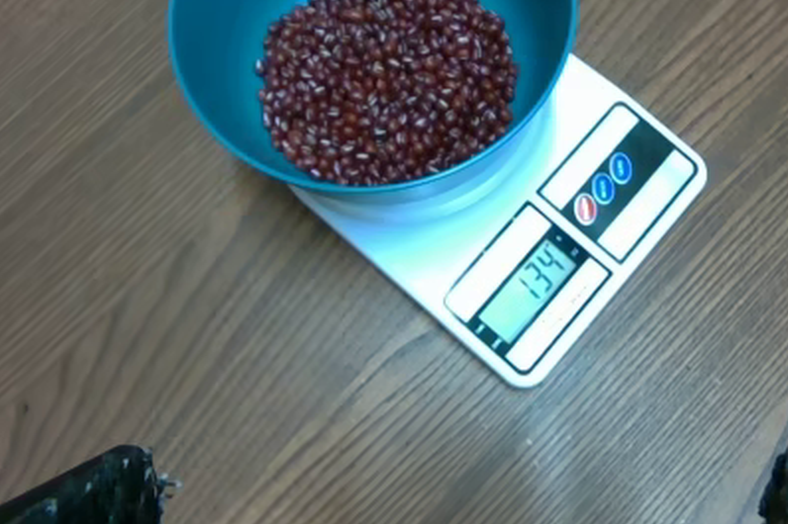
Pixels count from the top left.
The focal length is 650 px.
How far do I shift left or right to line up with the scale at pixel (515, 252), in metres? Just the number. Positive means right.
+0.022
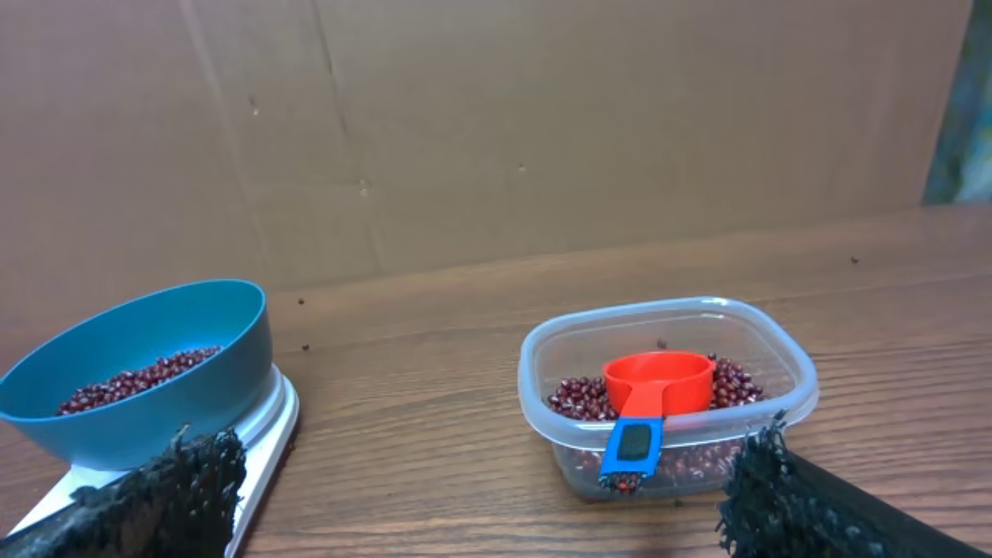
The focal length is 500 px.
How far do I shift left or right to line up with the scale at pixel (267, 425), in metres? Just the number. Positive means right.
-0.163
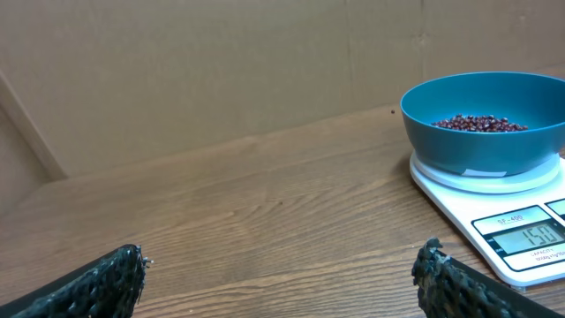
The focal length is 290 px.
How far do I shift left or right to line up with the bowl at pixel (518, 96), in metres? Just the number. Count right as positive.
+0.286
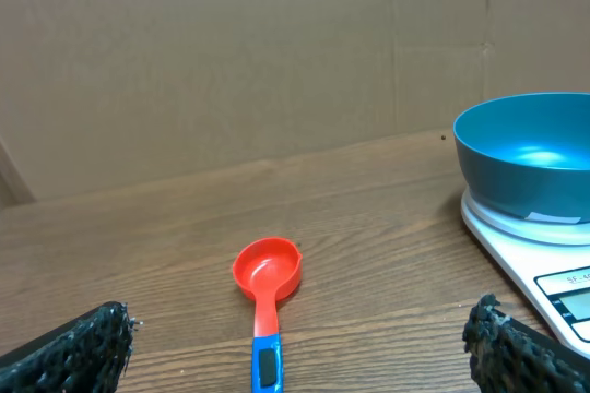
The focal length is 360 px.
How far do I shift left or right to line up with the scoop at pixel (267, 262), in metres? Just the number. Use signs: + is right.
-0.037
